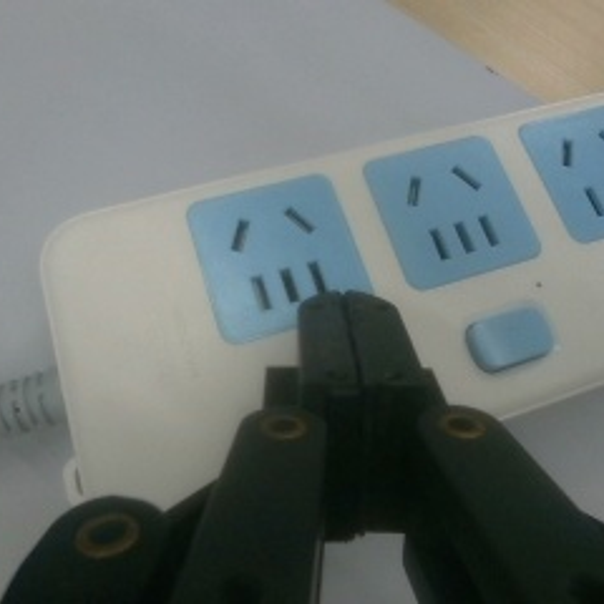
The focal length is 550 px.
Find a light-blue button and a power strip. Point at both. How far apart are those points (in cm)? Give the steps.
Light-blue button: at (512, 335), depth ≈ 11.8 cm
Power strip: at (547, 232), depth ≈ 12.9 cm
Offset in the image plane ≈ 2.7 cm
Depth offset = 12.9 − 11.8 = 1.1 cm
Straight-line distance = √(offset in the image plane² + depth offset²) = √(2.7² + 1.1²) = 2.9 cm
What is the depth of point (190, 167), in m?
0.162
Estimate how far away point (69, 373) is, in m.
0.110
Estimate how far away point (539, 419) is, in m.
0.144
